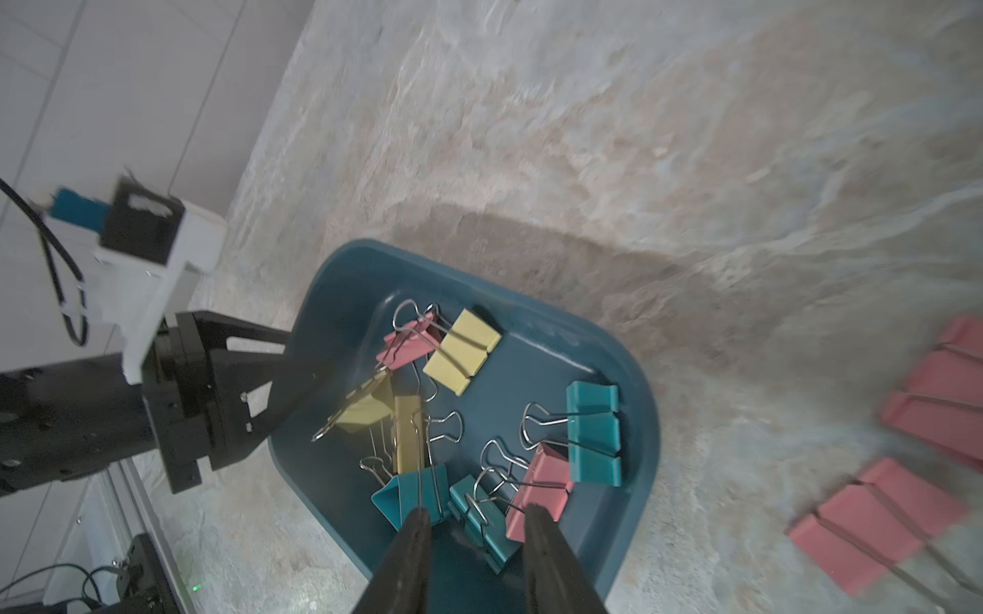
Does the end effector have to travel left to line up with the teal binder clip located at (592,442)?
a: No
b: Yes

a

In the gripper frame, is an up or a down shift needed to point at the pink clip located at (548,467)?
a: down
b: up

a

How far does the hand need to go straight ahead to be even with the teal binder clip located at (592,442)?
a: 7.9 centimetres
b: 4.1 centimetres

a

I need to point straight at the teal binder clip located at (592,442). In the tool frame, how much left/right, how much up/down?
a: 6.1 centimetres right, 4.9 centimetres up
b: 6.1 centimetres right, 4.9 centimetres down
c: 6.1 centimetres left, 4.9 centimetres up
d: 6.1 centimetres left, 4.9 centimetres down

b

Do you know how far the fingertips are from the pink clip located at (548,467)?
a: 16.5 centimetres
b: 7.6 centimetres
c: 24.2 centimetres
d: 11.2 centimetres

d

